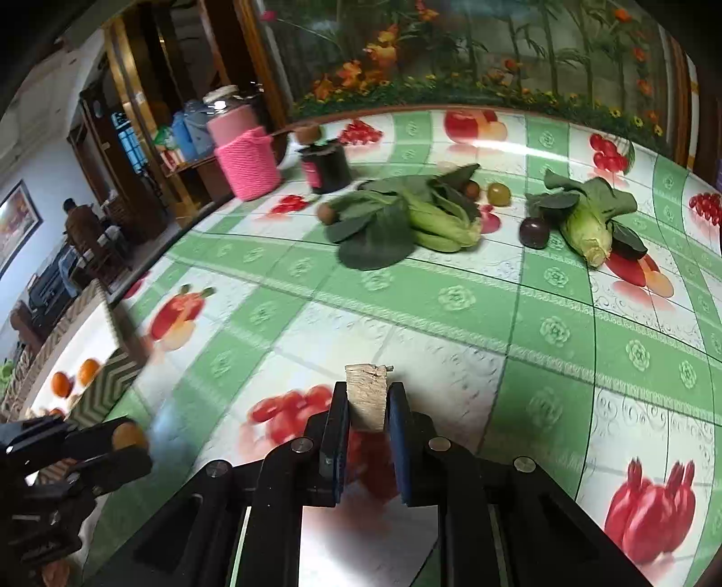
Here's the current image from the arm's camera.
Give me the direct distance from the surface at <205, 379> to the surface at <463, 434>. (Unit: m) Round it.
0.17 meters
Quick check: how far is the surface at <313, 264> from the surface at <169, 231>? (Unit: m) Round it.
3.57 meters
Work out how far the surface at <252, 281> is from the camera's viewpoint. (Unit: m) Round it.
0.23 meters
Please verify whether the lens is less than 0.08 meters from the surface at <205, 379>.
no
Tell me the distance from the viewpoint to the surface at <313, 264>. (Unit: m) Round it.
0.22 meters
